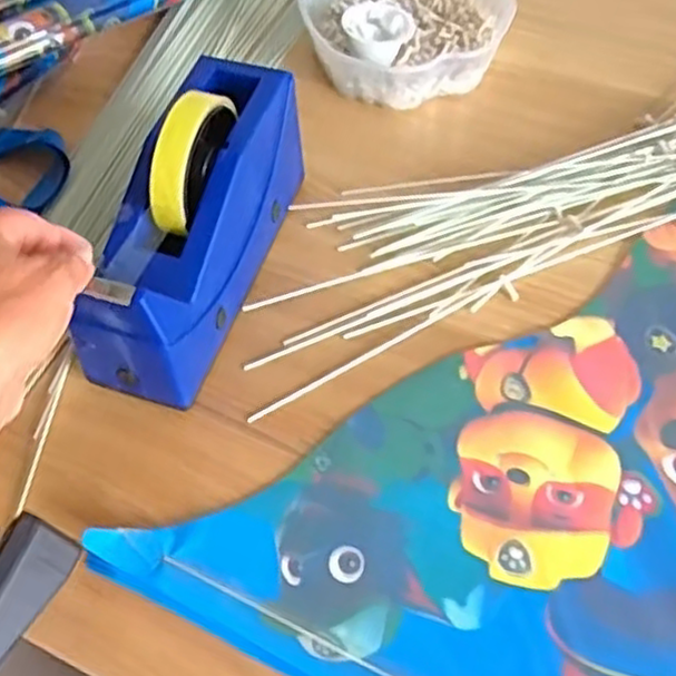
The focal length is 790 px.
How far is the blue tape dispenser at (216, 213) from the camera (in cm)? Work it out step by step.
Edges: (271, 68), (115, 391)
Real size ≈ 21.1 cm
Size in pixels = √((271 − 115)² + (391 − 68)²) = 359 px
Distance = focal length × real size ÷ size in pixels = 790 × 21.1 ÷ 359 = 46.4 cm
